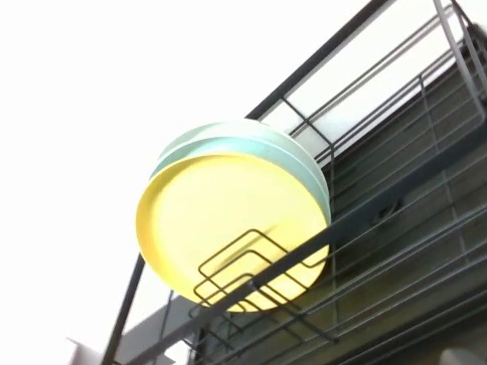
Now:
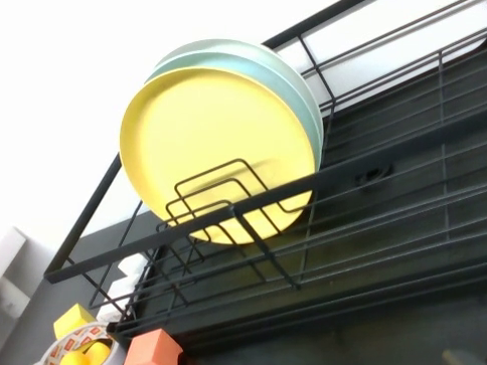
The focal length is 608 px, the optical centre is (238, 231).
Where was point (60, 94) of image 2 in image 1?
[77, 204]
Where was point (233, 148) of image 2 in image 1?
[243, 218]
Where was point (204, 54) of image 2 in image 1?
[194, 143]
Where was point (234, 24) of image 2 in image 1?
[219, 102]
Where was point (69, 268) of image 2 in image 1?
out of view
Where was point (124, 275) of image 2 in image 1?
[172, 361]
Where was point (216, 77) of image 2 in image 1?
[211, 161]
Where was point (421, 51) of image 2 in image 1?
[402, 80]
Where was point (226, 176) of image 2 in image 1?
[243, 248]
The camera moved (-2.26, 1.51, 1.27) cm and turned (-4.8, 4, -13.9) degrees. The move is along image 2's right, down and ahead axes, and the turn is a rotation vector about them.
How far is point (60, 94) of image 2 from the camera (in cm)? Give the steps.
In image 1: (77, 204)
Lens distortion: small
Without the rotation = (77, 204) rotated by (4.8, -4, 13.9) degrees = (47, 108)
Disparity in y = 108 - 94 = 14 px
Pixels from centre = 108 - 231 = -123 px
Depth = (focal length * move down - pixels from centre * move ahead) / disparity = (608 * 1.51 - (-123) * 1.27) / 14 = (918.08 - (-156.21)) / 14 = 1074.29 / 14 = 76.7 cm
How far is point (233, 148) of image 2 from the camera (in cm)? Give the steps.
In image 1: (243, 218)
Lens distortion: small
Without the rotation = (243, 218) rotated by (4.8, -4, 13.9) degrees = (210, 164)
Disparity in x = 210 - 233 = -23 px
Pixels from centre = 210 - 238 = -28 px
Depth = (focal length * move right - pixels from centre * move ahead) / disparity = (608 * (-2.26) - (-28) * 1.27) / (-23) = (-1374.08 - (-35.56)) / (-23) = -1338.52 / (-23) = 58.2 cm
